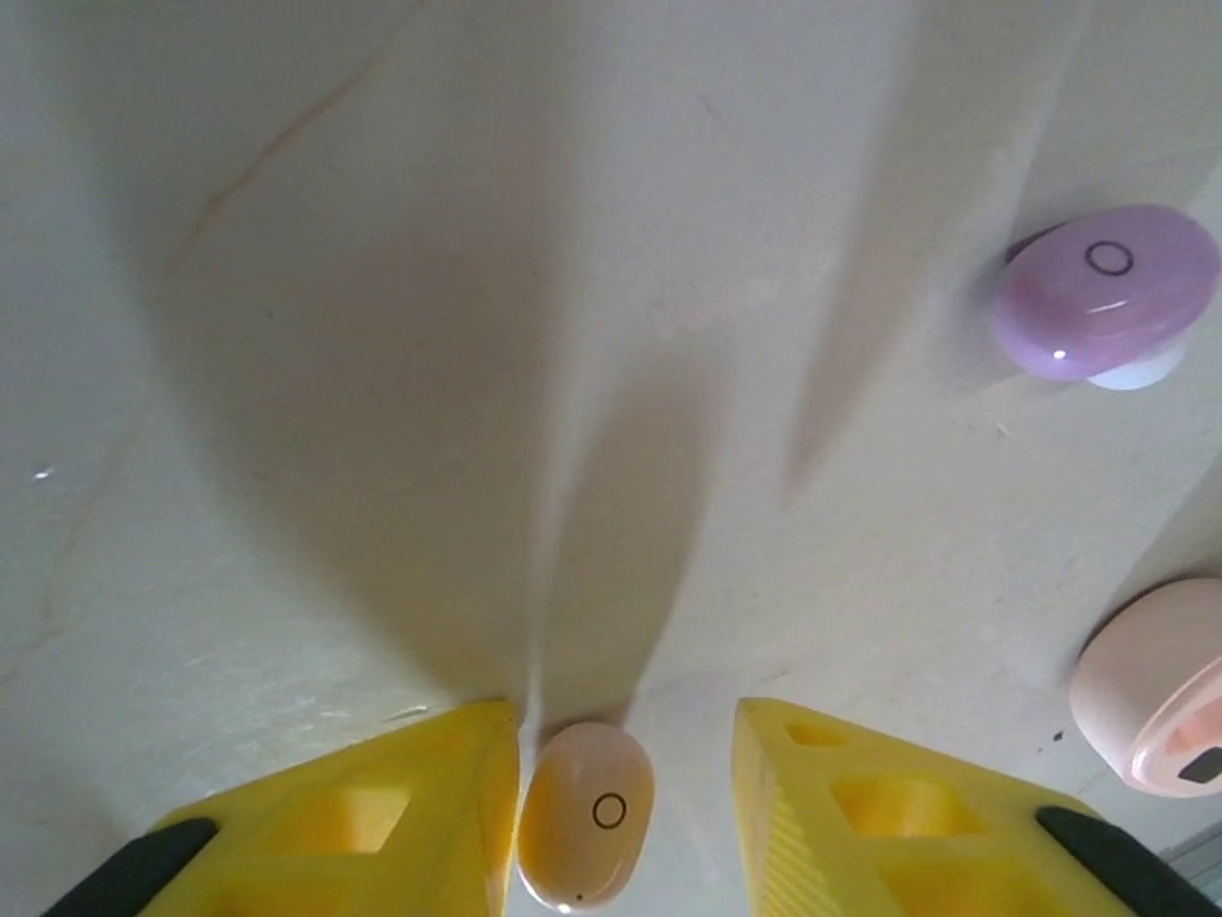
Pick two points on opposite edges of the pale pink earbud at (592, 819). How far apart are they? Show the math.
Actual span ≈ 1.6 cm
Endpoints: (527, 799), (644, 836)
Span in pixels = √((644 - 527)² + (836 - 799)²) = 123 px
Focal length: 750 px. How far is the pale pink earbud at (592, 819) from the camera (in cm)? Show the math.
Distance from the camera = focal length × actual span / span in pixels = 750 × 1.6 / 123 = 9.8 cm
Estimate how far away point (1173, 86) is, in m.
0.08
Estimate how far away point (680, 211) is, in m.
0.07
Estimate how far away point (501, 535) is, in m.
0.08
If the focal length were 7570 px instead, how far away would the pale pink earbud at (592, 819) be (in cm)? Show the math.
Distance from the camera = focal length × actual span / span in pixels = 7570 × 1.6 / 123 = 98.5 cm
